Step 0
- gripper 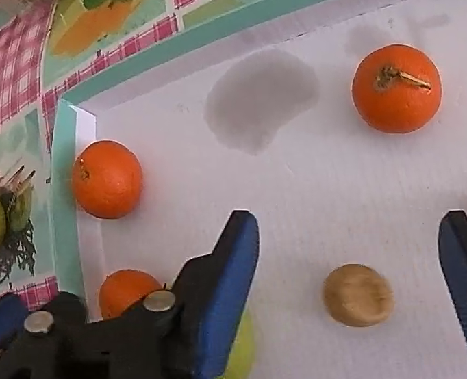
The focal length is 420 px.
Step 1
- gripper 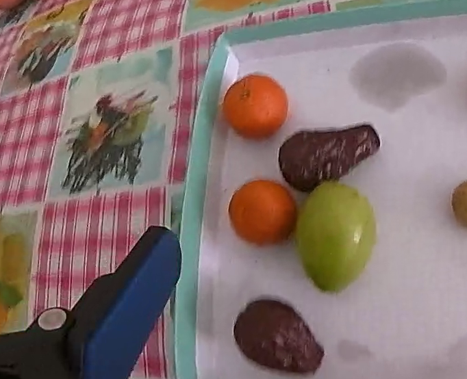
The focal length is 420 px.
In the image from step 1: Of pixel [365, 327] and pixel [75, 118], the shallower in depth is pixel [365, 327].
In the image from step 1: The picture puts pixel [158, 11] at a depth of 35.0 cm.
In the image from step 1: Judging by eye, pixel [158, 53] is 33.0 cm from the camera.
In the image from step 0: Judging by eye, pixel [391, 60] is 14.4 cm from the camera.
